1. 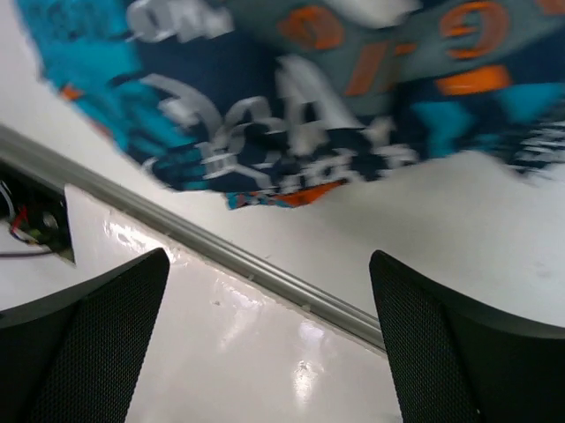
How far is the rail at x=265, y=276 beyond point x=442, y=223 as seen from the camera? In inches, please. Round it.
4 inches

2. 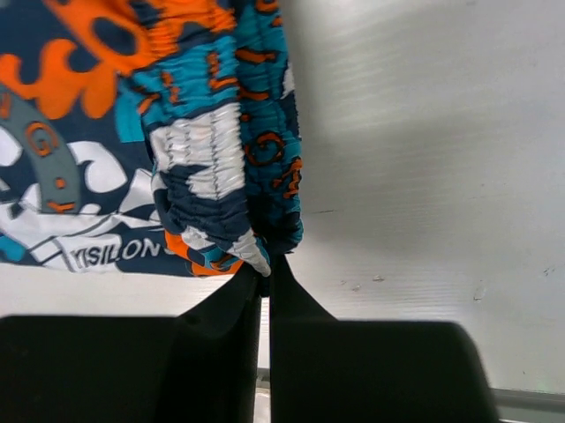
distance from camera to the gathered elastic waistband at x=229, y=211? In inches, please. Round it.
4 inches

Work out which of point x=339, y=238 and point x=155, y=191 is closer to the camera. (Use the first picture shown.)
point x=339, y=238

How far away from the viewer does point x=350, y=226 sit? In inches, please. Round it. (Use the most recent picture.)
7 inches

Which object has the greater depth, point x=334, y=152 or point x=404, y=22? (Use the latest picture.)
point x=334, y=152

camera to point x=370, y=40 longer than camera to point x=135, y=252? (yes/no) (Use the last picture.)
no

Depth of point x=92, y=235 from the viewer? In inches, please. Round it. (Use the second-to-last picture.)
15 inches

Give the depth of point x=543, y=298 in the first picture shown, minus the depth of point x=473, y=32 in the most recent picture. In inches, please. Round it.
4 inches

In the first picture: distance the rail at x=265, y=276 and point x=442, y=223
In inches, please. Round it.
6 inches

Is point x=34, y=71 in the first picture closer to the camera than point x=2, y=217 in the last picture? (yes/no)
no

